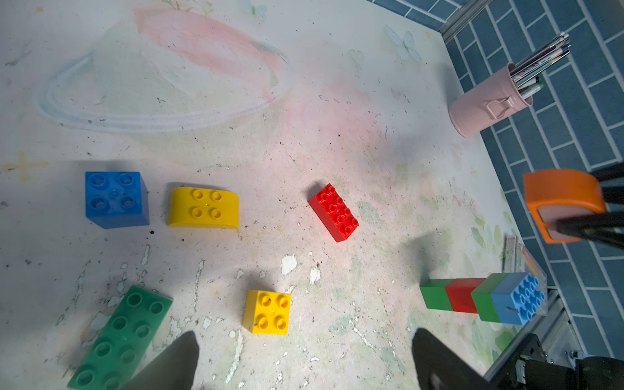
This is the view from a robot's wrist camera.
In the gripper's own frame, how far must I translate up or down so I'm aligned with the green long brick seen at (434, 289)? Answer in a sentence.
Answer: In the gripper frame, the vertical correction needed to align with the green long brick seen at (434, 289) is 5.8 inches down.
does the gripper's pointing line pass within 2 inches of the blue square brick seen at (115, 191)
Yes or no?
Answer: No.
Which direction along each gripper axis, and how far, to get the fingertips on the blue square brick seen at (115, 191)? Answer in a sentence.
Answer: The fingertips will meet the blue square brick seen at (115, 191) after a gripper-frame move of 5.5 inches to the left, 1.0 inches up and 3.4 inches forward.
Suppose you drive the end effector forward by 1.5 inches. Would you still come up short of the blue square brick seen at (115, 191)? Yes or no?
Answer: Yes.
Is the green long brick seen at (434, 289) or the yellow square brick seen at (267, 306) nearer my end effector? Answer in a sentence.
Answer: Of the green long brick seen at (434, 289) and the yellow square brick seen at (267, 306), the manipulator's fingertips sit nearer to the yellow square brick.
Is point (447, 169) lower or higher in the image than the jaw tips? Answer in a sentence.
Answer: Point (447, 169) is higher in the image.
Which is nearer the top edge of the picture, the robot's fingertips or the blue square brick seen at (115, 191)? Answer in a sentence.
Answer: The blue square brick seen at (115, 191) is closer to the top edge than the robot's fingertips.
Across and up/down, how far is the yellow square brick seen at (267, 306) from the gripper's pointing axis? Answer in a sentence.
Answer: To center the yellow square brick seen at (267, 306) on the tool axis, the gripper moves 1.2 inches to the left and 2.5 inches down.
